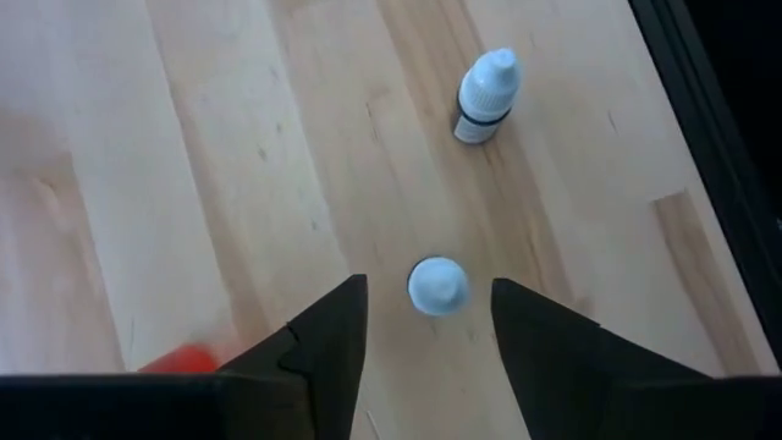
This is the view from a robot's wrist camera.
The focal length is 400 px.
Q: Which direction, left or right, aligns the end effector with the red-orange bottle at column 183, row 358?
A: Left.
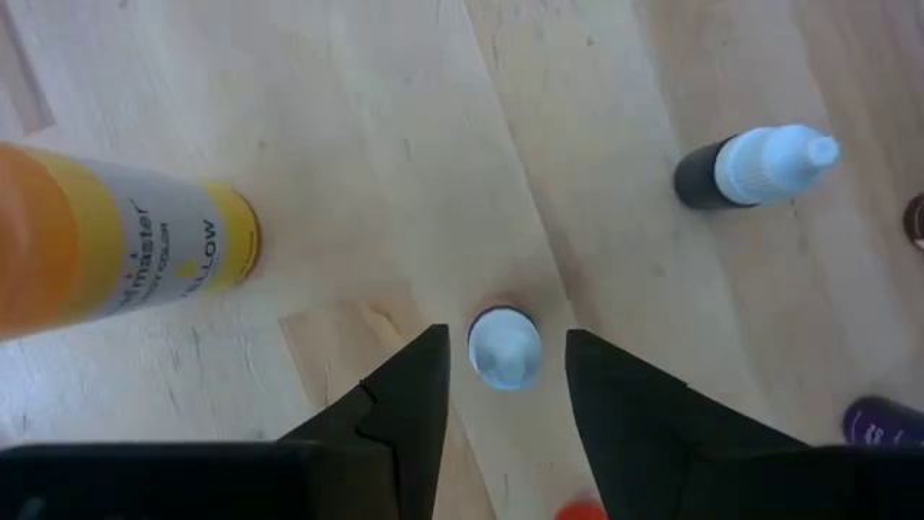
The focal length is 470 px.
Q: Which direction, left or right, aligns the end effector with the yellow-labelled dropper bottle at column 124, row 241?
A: Left.
